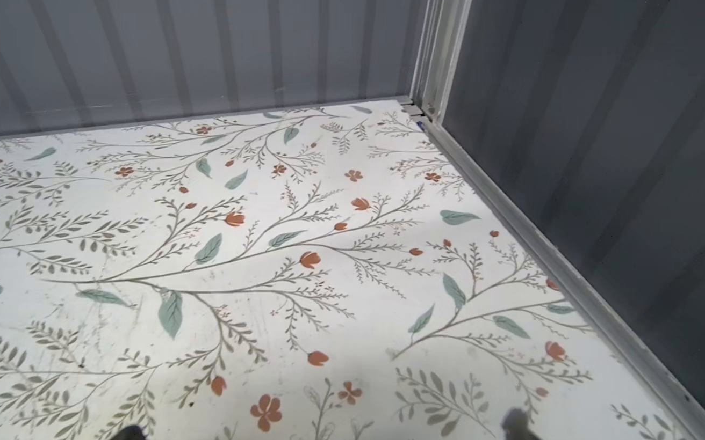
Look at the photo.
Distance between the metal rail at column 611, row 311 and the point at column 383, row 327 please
Roughly 17.7 centimetres
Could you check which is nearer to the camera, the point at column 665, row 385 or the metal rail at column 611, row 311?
The point at column 665, row 385
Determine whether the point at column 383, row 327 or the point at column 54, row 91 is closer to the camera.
The point at column 383, row 327
